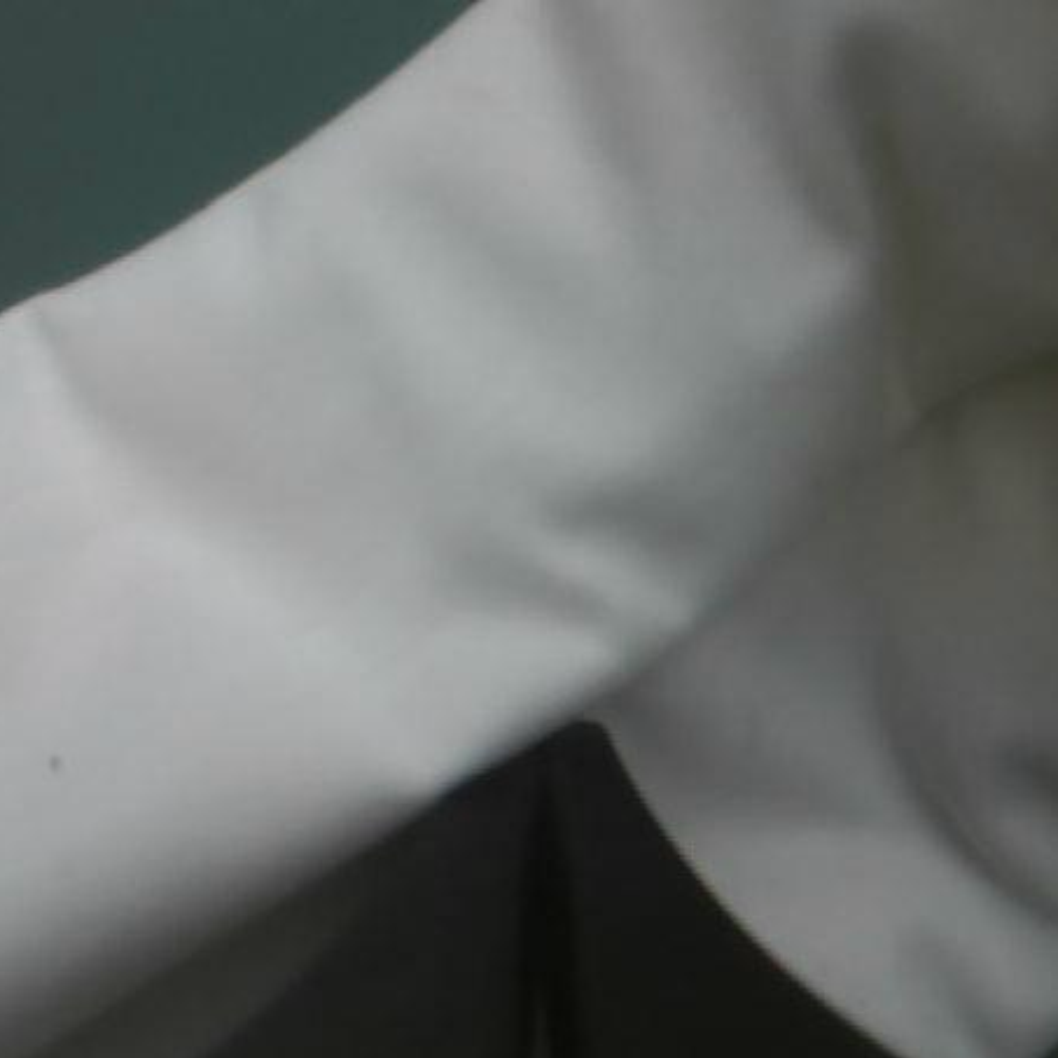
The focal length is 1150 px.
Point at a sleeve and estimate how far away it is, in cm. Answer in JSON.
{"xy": [300, 507], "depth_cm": 13.1}
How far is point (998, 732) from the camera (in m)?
0.14
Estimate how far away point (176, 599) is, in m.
0.13
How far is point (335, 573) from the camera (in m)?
0.13
